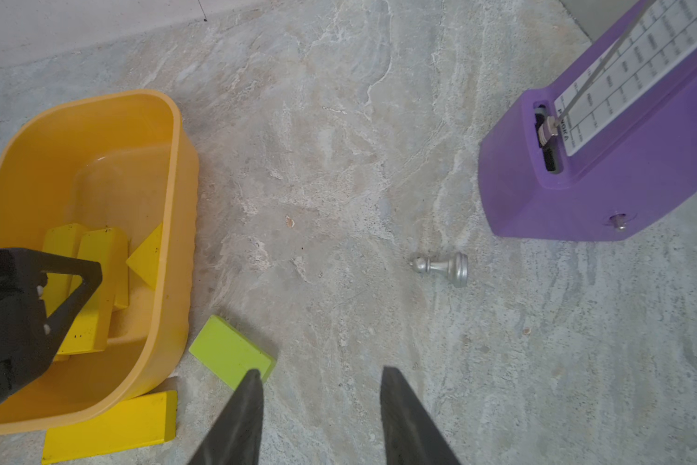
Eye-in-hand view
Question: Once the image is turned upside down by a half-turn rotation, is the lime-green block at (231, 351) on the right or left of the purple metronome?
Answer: Right.

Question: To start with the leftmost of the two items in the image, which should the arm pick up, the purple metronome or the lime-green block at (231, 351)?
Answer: The lime-green block.

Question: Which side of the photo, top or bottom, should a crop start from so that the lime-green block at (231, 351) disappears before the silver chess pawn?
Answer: Bottom.

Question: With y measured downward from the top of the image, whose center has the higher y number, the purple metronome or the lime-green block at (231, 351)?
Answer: The lime-green block.

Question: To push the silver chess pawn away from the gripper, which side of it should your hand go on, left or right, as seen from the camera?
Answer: Left.

